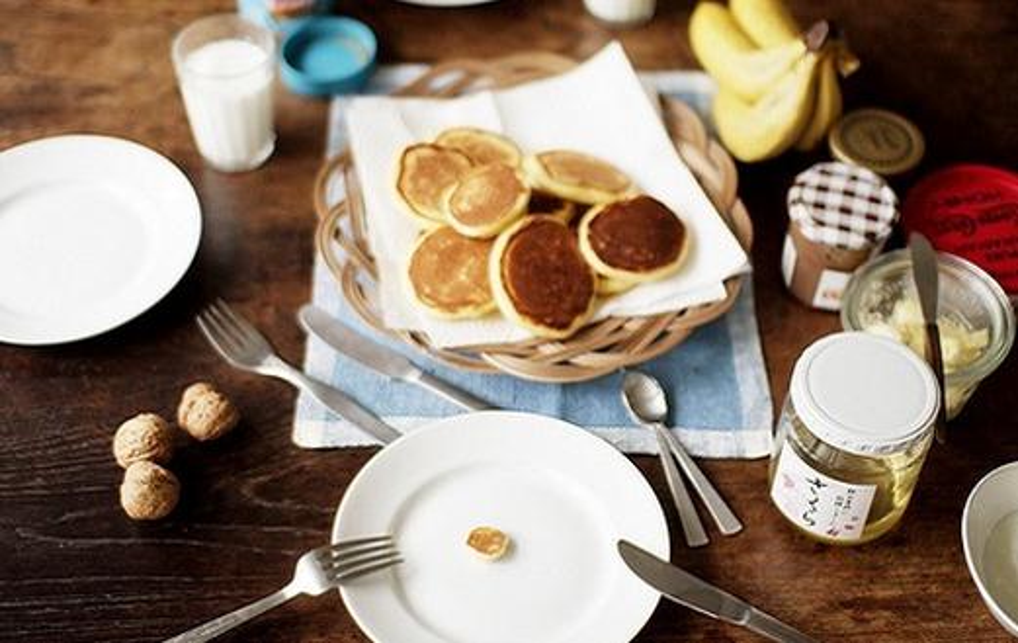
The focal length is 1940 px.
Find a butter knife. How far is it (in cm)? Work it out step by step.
Position in the image: (929, 317)
Edges: (921, 235), (944, 442)
Size in the image = √((944 - 921)² + (442 - 235)²) = 208 px
Physical size ≈ 13.3 cm
Distance = focal length × physical size / size in the image = 1940 × 13.3 / 208 = 124.0 cm
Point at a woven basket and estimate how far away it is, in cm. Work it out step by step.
Position in the image: (530, 354)
Edges: (319, 221), (741, 276)
Size in the image = √((741 - 319)² + (276 - 221)²) = 426 px
Physical size ≈ 28.5 cm
Distance = focal length × physical size / size in the image = 1940 × 28.5 / 426 = 129.8 cm
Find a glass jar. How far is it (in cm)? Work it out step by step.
Position in the image: (852, 436)
Edges: (823, 542), (880, 337)
Size in the image = √((880 - 823)² + (542 - 337)²) = 213 px
Physical size ≈ 12.4 cm
Distance = focal length × physical size / size in the image = 1940 × 12.4 / 213 = 112.9 cm
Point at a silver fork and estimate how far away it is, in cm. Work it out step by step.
Position in the image: (270, 364)
Edges: (198, 313), (395, 438)
Size in the image = √((395 - 198)² + (438 - 313)²) = 233 px
Physical size ≈ 15.3 cm
Distance = focal length × physical size / size in the image = 1940 × 15.3 / 233 = 127.4 cm
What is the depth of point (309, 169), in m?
1.40
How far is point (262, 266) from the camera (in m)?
1.34
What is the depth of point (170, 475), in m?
1.20
